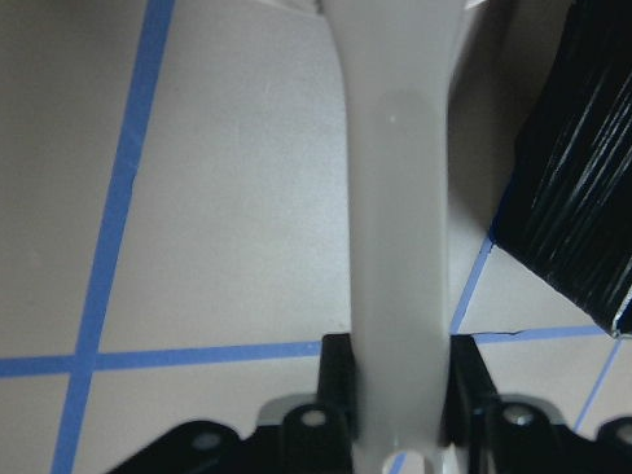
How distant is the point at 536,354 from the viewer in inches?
18.43

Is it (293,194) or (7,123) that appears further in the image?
(293,194)

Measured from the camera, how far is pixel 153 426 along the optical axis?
0.315 metres

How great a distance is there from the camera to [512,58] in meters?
0.323

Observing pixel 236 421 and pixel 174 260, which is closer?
pixel 174 260

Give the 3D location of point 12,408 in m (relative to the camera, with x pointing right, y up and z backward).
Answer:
(-0.132, -0.075, -0.273)

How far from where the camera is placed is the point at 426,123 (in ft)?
0.429

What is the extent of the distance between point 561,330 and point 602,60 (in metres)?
0.229

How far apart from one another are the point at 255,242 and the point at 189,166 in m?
0.053

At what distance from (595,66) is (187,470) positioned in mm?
318

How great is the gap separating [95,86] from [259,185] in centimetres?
8.3

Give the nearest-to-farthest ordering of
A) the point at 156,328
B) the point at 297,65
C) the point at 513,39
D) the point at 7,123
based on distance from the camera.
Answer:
1. the point at 7,123
2. the point at 297,65
3. the point at 156,328
4. the point at 513,39

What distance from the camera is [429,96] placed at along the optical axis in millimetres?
130

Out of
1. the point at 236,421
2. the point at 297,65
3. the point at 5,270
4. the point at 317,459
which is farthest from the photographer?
the point at 236,421

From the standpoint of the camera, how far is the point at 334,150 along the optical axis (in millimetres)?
295

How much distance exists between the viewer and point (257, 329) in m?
0.320

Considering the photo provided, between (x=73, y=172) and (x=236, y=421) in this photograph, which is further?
(x=236, y=421)

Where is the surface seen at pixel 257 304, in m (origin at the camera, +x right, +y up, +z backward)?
(-0.030, -0.035, -0.313)

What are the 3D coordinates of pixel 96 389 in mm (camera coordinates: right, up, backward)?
(-102, -71, -289)

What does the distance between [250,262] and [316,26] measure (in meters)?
0.115

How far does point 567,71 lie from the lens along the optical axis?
34.2 cm

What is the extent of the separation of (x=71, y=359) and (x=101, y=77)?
0.413ft

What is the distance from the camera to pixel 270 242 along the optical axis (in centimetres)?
30.0
